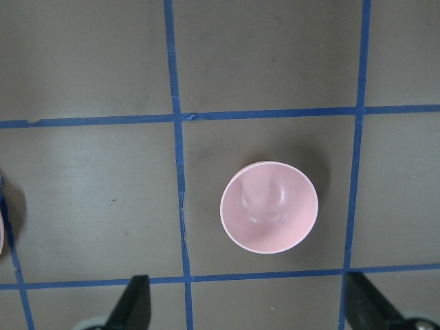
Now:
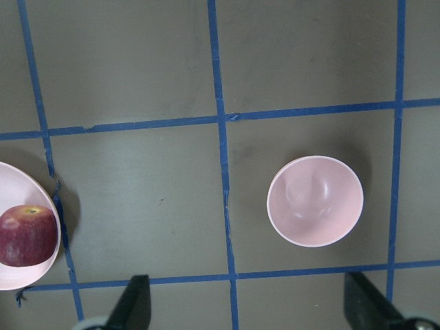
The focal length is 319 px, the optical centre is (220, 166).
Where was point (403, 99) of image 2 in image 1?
[365, 105]
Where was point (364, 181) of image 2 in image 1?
[321, 188]
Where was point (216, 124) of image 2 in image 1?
[172, 123]
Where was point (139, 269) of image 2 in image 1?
[90, 270]
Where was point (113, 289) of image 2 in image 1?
[63, 289]
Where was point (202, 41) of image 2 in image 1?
[157, 34]
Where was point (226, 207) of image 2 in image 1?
[181, 209]
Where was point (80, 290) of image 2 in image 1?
[27, 290]
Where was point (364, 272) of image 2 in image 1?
[320, 277]
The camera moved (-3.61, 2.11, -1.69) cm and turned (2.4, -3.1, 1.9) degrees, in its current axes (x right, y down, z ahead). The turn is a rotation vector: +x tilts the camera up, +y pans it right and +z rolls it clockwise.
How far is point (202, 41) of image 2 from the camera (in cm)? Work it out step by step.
Same point in image 1: (157, 34)
Lens distortion: small
Without the rotation = (157, 34) rotated by (-2.4, 3.1, -1.9) degrees = (172, 52)
Shift in x = 172 - 202 = -30 px
Pixels from centre = 172 - 220 = -48 px
Depth = (focal length * move right - pixels from centre * move ahead) / shift = (319 * (-3.61) - (-48) * (-1.69)) / (-30) = (-1151.59 - 81.12) / (-30) = -1232.71 / (-30) = 41.1 cm
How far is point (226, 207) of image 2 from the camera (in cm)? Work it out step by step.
Same point in image 1: (181, 209)
Lens distortion: small
Without the rotation = (181, 209) rotated by (-2.4, 3.1, -1.9) degrees = (200, 223)
Shift in x = 200 - 226 = -26 px
Pixels from centre = 200 - 220 = -20 px
Depth = (focal length * move right - pixels from centre * move ahead) / shift = (319 * (-3.61) - (-20) * (-1.69)) / (-26) = (-1151.59 - 33.8) / (-26) = -1185.39 / (-26) = 45.6 cm
